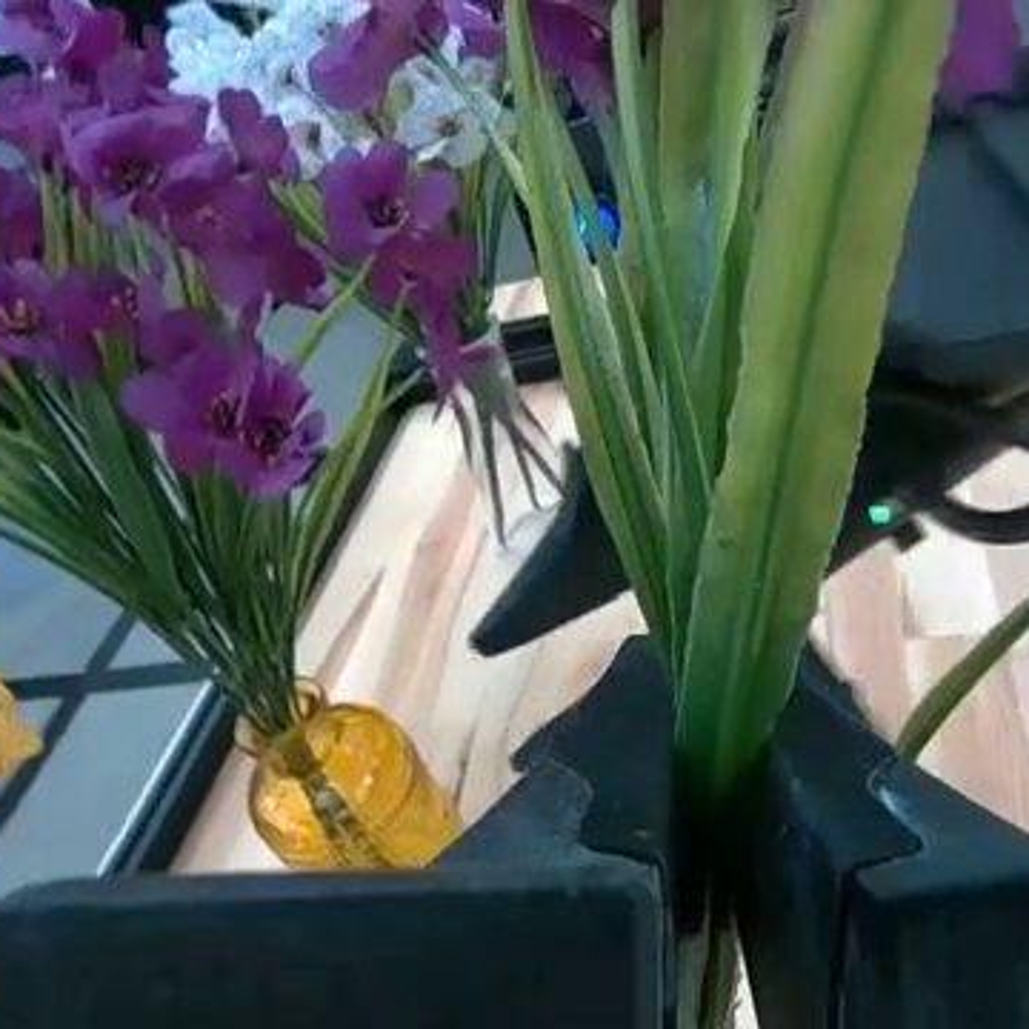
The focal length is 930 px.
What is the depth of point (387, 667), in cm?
52.5
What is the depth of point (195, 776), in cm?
48.6
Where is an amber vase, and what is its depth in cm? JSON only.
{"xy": [350, 798], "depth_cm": 32.0}
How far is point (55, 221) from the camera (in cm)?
20.9
